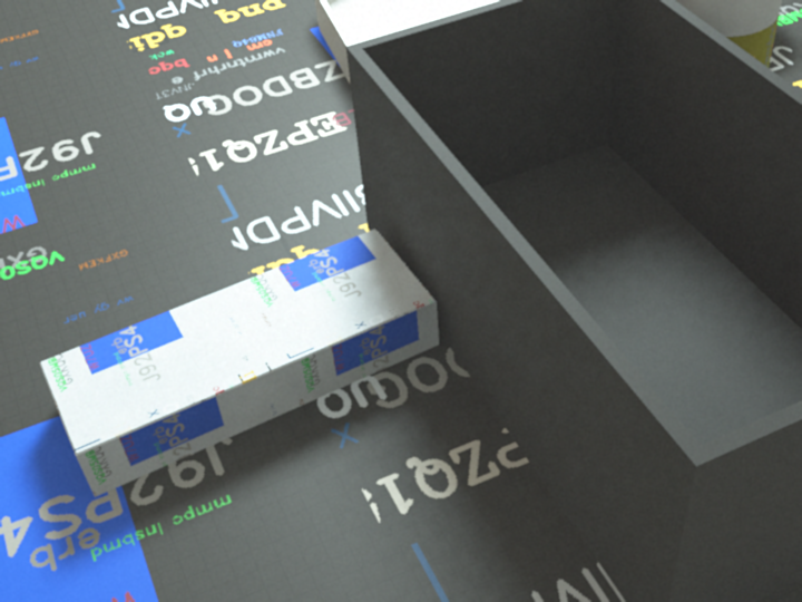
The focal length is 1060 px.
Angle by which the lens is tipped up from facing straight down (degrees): 46
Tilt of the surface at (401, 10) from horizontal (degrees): 0
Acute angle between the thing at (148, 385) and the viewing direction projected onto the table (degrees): 66
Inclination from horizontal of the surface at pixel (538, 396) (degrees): 90
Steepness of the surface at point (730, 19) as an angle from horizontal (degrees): 90
